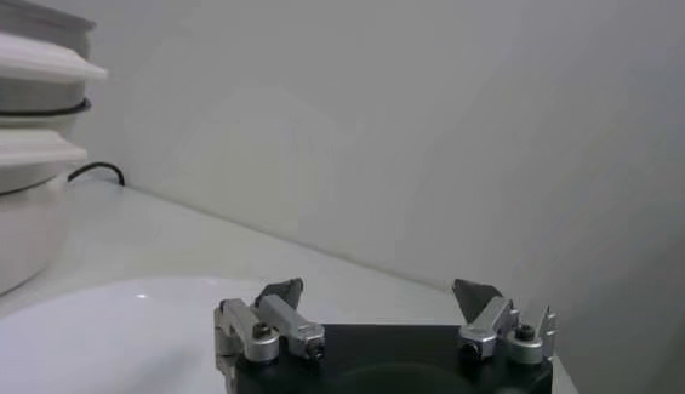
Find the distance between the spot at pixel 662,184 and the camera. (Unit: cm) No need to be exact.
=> about 46 cm
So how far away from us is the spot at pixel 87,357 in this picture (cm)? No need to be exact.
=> about 27 cm
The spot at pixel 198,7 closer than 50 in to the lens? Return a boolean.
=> true
